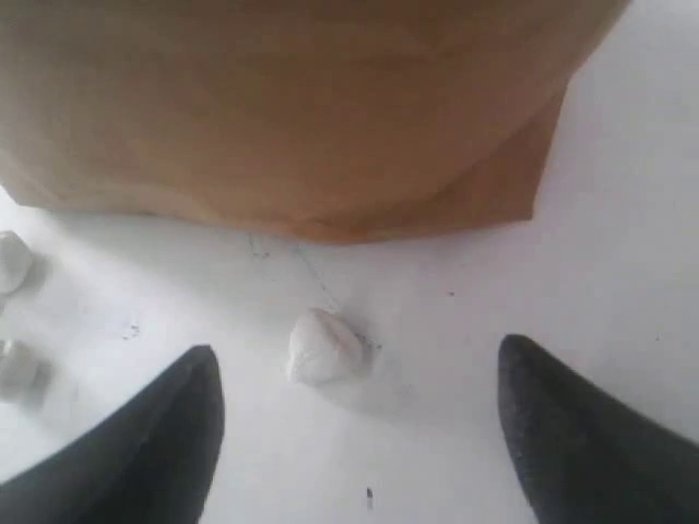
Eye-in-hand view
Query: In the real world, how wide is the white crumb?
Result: It measures about 2.4 cm.
